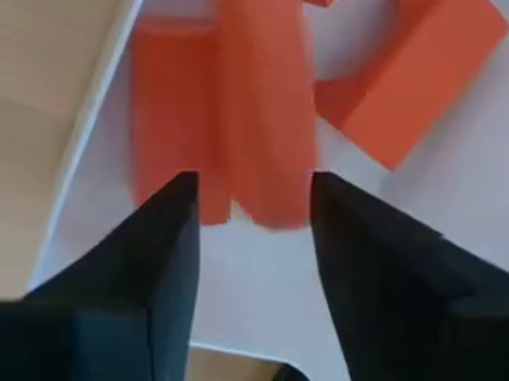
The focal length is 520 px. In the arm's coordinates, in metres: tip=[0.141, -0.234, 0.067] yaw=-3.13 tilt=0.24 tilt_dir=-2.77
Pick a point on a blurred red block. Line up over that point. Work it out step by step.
Blurred red block: pixel (264, 94)
Spot straight below the gripper: (198, 144)
Gap right in the image ≈ 0.011 m
Gap up in the image ≈ 0.020 m
Image right, in the arm's axes = (cos(yaw), sin(yaw)) = (cos(-3.13), sin(-3.13)) = (-1.000, -0.012)
Image up, in the arm's axes = (-sin(yaw), cos(yaw)) = (0.012, -1.000)
Move = gap right * image right + gap up * image up = 0.011 * (-1.000, -0.012) + 0.020 * (0.012, -1.000) = (-0.011, -0.020) m
Target = tip + move = (0.141, -0.234) + (-0.011, -0.020) = (0.130, -0.254) m
Distance to move = sqrt((-0.011)^2 + (-0.020)^2) = 0.023 m
Lined up already (within 0.02 m)? 0.023 >= 0.02, so no
